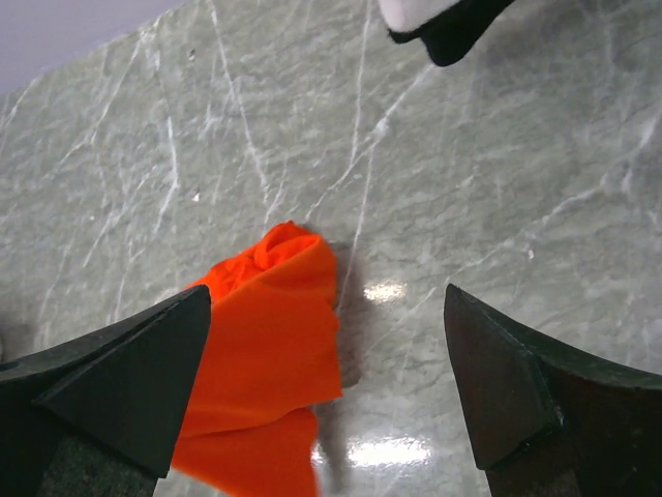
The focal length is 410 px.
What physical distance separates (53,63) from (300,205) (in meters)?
0.52

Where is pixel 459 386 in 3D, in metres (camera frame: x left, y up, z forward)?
(-0.038, -0.044, 0.128)

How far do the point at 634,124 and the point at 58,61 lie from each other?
769mm

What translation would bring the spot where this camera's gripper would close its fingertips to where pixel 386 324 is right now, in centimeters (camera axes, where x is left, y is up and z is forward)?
(-4.8, -5.3, 22.2)

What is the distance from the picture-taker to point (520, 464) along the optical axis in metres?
0.09

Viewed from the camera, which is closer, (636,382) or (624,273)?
(636,382)

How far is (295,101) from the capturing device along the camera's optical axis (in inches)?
17.76

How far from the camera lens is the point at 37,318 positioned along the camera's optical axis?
21.68 inches

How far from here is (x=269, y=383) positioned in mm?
318

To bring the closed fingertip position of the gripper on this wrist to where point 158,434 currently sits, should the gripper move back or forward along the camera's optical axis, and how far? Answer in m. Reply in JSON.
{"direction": "back", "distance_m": 0.041}

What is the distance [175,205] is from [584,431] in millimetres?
496

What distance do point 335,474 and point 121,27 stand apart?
64.7cm

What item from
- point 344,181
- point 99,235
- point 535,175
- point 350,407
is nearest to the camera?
point 535,175

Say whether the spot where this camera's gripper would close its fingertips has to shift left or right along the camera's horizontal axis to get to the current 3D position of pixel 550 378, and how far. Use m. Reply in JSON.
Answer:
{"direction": "right", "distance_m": 0.044}

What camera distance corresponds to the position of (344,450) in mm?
365

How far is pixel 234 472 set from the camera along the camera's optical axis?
0.982ft

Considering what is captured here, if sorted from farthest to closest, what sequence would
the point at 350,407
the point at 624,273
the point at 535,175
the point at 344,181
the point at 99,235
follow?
1. the point at 99,235
2. the point at 344,181
3. the point at 350,407
4. the point at 535,175
5. the point at 624,273

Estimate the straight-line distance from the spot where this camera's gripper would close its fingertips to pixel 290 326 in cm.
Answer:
19.3

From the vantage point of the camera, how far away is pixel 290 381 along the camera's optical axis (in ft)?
1.08

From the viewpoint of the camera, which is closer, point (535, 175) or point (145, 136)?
point (535, 175)

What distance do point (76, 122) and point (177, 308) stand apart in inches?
24.21

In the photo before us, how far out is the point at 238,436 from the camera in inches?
12.15

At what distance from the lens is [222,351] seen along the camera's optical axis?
0.974ft

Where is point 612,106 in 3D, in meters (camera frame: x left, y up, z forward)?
(-0.226, 0.115, 0.331)

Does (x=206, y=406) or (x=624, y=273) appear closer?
(x=206, y=406)

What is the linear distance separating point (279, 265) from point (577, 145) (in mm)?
268

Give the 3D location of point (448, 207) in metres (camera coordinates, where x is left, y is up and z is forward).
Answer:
(-0.099, 0.035, 0.368)
